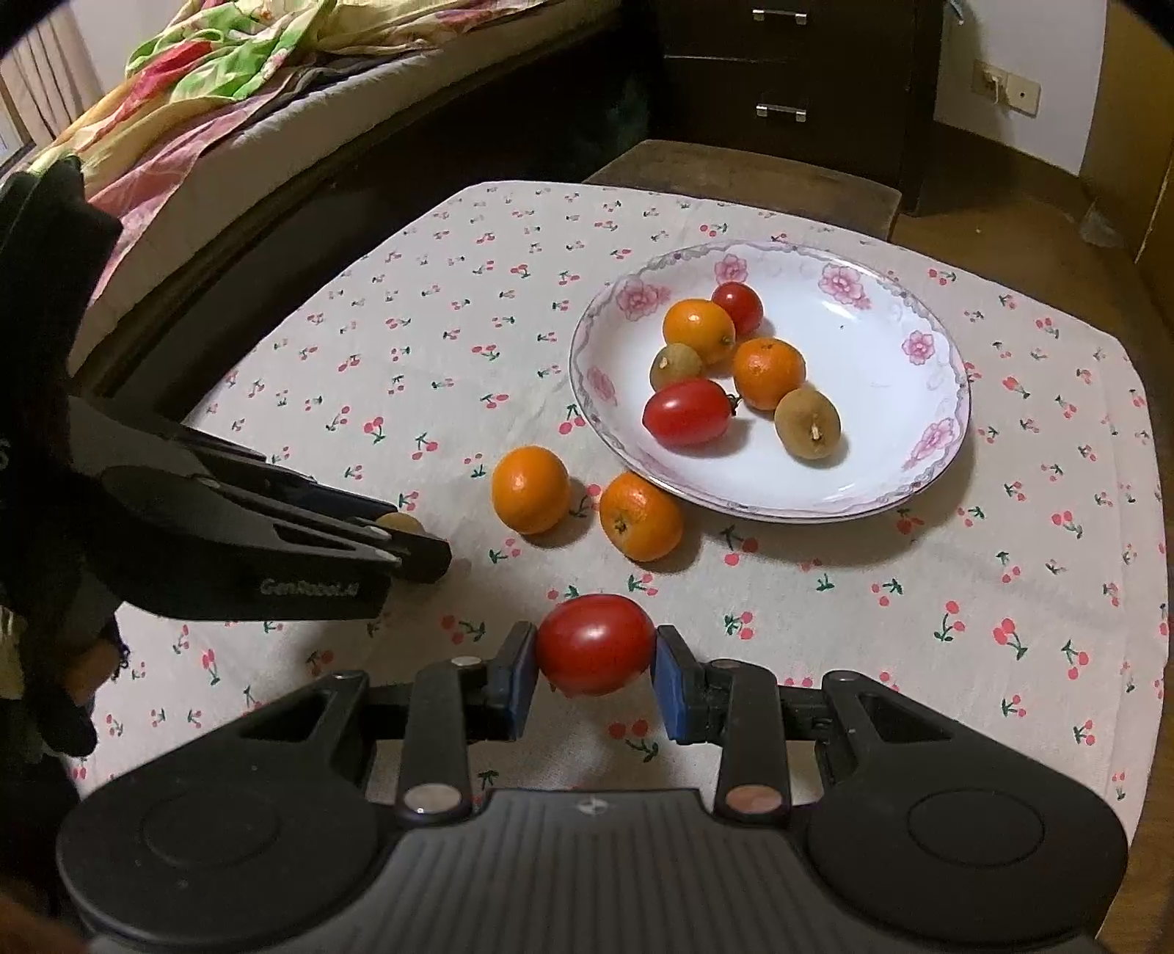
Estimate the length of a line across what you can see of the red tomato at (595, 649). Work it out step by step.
Real size ≈ 2.6 cm
Edge pixels: (594, 593), (597, 695)
Apparent size = √((597 - 594)² + (695 - 593)²) = 102 px
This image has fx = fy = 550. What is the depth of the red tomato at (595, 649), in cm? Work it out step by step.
Depth = focal length · real size / apparent size = 550 · 2.6 / 102 = 14.0 cm
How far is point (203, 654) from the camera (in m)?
0.220
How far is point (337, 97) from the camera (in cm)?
35.2
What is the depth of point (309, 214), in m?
0.386
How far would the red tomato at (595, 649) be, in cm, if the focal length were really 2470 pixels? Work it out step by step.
Depth = focal length · real size / apparent size = 2470 · 2.6 / 102 = 63.0 cm
